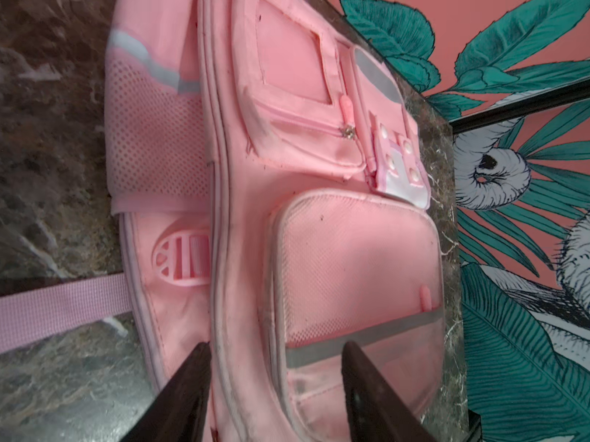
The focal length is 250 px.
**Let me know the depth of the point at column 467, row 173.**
The point at column 467, row 173 appears at a camera distance of 74.7 cm.

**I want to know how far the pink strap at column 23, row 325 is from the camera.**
The camera sees the pink strap at column 23, row 325 at a depth of 12.9 cm.

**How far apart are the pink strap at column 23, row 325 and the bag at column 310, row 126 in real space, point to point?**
In the real scene, the pink strap at column 23, row 325 and the bag at column 310, row 126 are separated by 21.3 cm, point to point.

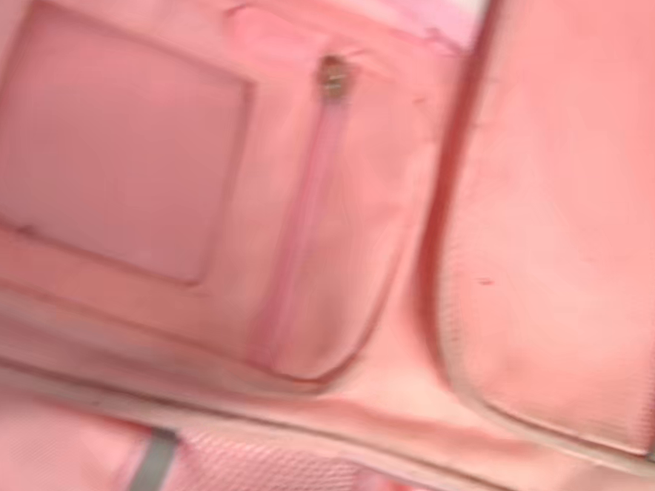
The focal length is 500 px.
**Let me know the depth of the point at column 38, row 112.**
The point at column 38, row 112 appears at a camera distance of 17.0 cm.

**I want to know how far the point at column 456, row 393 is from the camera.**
The camera sees the point at column 456, row 393 at a depth of 16.2 cm.

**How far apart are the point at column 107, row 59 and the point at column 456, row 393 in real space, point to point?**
In the real scene, the point at column 107, row 59 and the point at column 456, row 393 are separated by 15.4 cm, point to point.

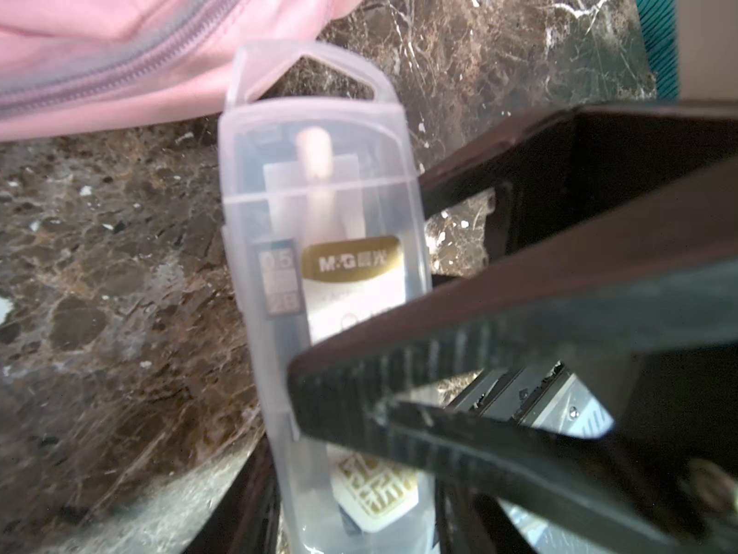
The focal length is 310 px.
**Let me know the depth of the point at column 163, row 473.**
The point at column 163, row 473 appears at a camera distance of 12.1 cm.

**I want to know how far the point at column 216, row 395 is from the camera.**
The camera sees the point at column 216, row 395 at a depth of 13.2 cm.

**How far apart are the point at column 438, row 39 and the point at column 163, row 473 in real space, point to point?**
In the real scene, the point at column 438, row 39 and the point at column 163, row 473 are separated by 27.2 cm, point to point.

